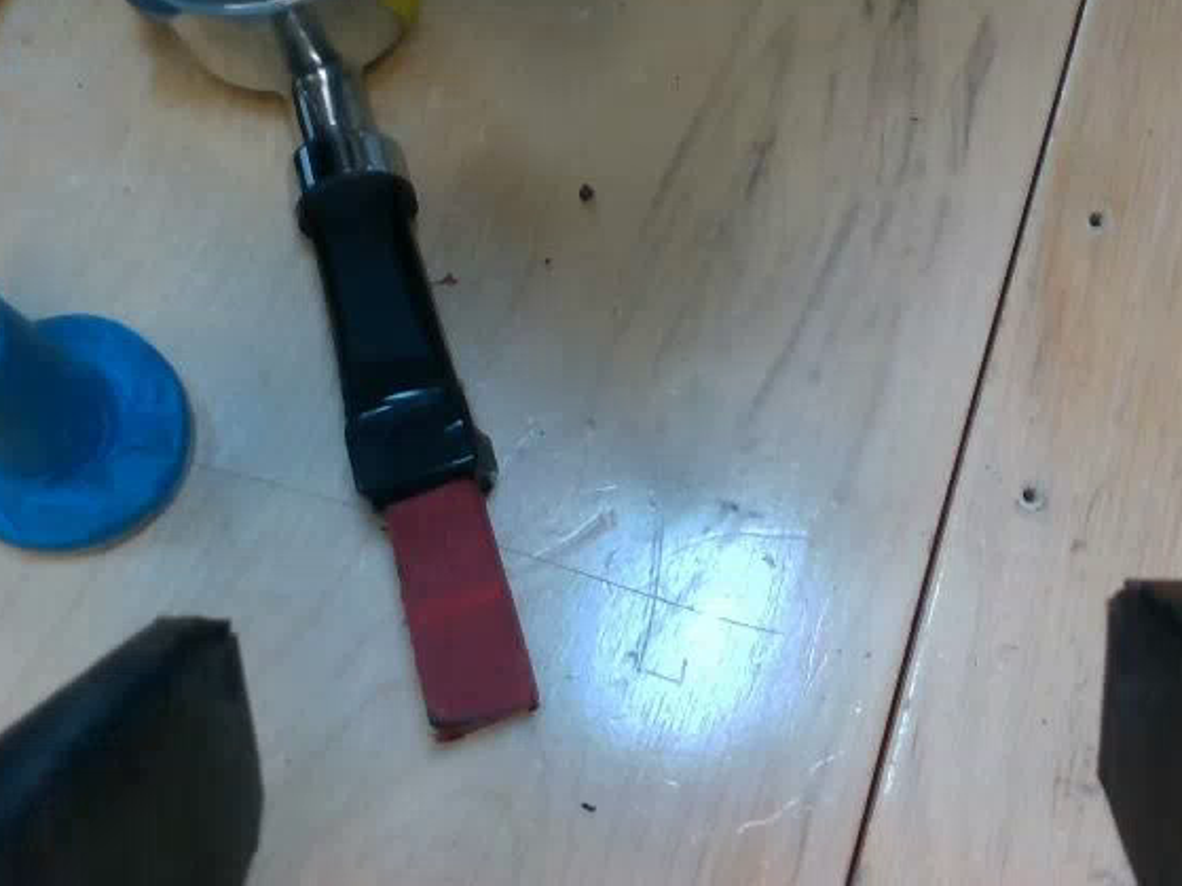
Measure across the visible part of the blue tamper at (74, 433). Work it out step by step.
True size: about 5.0 cm
Edge pixels: (74, 314), (74, 548)
Size in the image = 548 - 314 = 234 px
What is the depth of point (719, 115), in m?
0.308
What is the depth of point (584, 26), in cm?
31.3
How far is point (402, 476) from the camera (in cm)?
25.6
